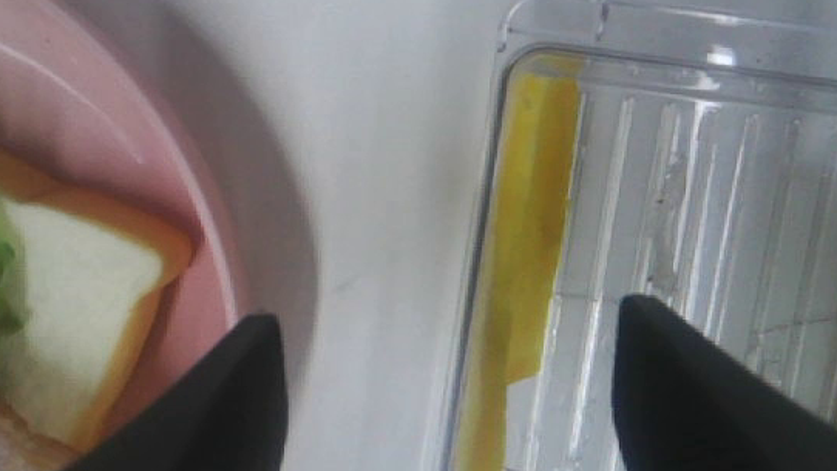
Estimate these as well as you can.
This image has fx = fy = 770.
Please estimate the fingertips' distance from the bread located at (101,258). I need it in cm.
10.0 cm
